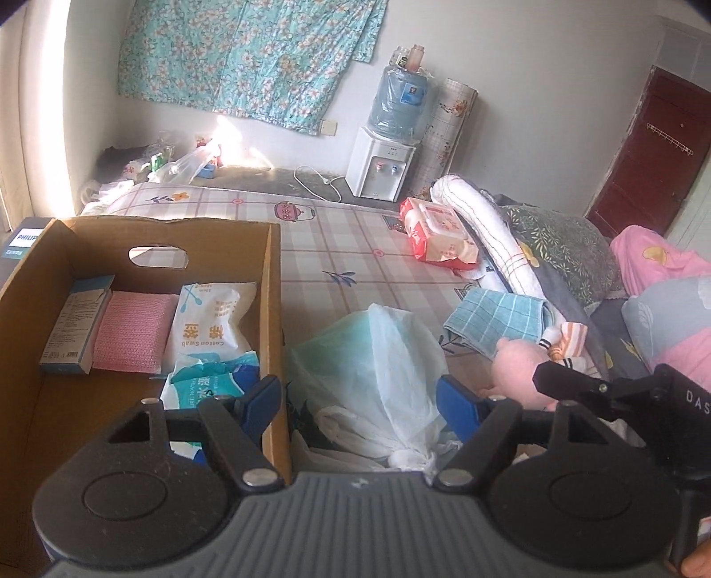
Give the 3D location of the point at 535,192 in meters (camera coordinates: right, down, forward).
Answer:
(1.376, -0.876, 2.242)

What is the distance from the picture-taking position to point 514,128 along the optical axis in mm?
1827

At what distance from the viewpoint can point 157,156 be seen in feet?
4.350

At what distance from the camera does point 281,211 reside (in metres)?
0.585

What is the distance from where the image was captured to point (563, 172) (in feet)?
7.010

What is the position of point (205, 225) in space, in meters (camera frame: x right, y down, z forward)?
(-0.166, -0.085, 0.326)

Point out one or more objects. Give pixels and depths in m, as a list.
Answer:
- pink sponge cloth (133, 331): 0.290 m
- white plastic bag (378, 356): 0.267 m
- blue checked towel (498, 316): 0.496 m
- cotton swab bag (213, 316): 0.332 m
- red wipes pack (436, 236): 0.549 m
- cardboard box (271, 285): 0.275 m

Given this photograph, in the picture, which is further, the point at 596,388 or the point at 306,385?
the point at 306,385

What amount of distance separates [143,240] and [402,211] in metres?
0.485

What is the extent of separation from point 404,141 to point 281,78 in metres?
0.750

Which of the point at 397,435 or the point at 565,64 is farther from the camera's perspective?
the point at 565,64

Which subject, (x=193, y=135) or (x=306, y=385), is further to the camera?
(x=193, y=135)

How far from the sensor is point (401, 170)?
172.9 centimetres

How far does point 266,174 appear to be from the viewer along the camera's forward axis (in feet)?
5.741

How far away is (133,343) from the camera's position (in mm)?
282

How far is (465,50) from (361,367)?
1998mm

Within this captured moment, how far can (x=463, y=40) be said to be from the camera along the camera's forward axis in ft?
4.542

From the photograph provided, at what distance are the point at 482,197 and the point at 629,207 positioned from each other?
2.533m
